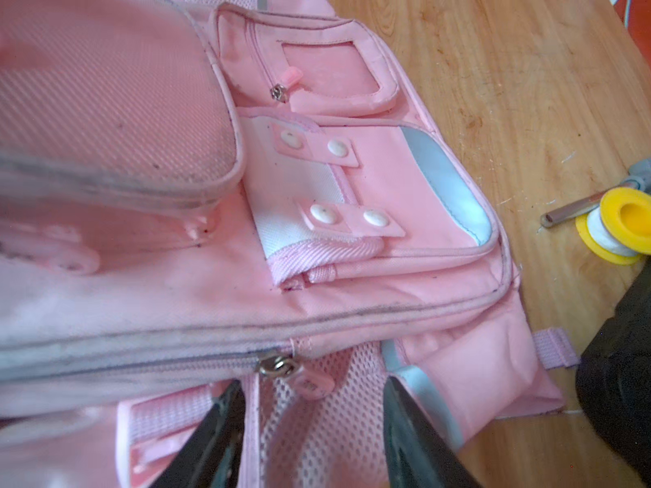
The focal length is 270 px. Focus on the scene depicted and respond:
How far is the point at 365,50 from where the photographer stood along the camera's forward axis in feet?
0.848

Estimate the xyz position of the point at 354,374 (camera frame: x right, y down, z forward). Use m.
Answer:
(0.013, 0.056, 0.129)

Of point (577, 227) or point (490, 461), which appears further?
point (577, 227)

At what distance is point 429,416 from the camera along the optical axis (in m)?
0.127

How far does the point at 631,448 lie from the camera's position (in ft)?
0.572

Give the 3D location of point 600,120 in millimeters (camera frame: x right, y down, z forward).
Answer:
(309, -131, 319)

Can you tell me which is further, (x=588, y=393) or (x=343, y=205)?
(x=588, y=393)

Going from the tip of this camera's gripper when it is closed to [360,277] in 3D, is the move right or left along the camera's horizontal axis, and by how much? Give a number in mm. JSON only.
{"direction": "right", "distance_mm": 22}

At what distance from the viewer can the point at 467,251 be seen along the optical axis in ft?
0.536

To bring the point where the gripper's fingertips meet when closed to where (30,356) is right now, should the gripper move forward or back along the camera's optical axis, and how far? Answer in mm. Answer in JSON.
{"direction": "back", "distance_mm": 27}

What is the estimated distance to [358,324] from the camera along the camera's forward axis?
12.2cm

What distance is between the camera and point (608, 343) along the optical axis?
0.194m

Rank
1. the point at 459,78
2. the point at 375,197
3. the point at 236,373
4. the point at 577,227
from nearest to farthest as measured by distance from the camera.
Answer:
the point at 236,373 < the point at 375,197 < the point at 577,227 < the point at 459,78

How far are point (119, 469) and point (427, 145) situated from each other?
0.241m

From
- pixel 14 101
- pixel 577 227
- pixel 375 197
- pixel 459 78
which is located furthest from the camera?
pixel 459 78

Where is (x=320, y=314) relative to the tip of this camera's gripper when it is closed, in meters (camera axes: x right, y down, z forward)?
(0.003, -0.021, 0.016)

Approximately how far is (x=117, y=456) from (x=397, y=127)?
240 millimetres

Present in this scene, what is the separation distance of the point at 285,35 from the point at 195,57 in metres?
0.135

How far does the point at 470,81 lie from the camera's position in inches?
12.96

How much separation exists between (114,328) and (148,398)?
0.109 ft

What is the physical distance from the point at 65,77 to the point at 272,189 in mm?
82

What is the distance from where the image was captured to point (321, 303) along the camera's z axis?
11.5 cm

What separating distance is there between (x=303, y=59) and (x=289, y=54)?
13mm

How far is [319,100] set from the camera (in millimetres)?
210

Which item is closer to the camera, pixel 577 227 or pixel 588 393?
pixel 588 393

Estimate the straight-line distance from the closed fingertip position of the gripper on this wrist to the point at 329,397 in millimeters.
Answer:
30

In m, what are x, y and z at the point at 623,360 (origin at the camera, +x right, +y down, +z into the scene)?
(0.181, 0.066, 0.178)
